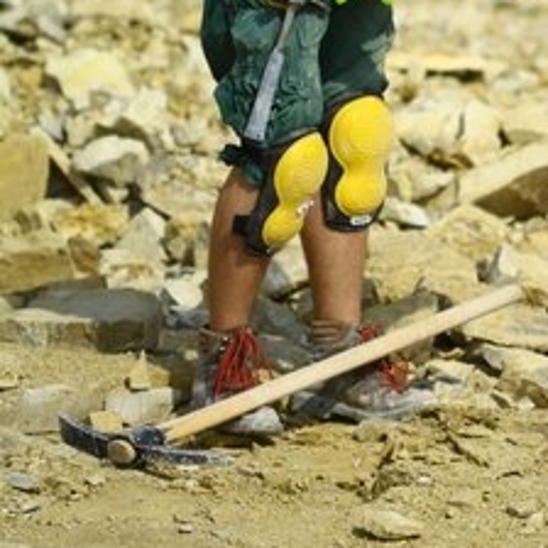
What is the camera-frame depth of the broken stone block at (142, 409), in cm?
1004.7
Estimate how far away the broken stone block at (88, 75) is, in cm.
1515.6
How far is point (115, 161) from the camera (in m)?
13.78
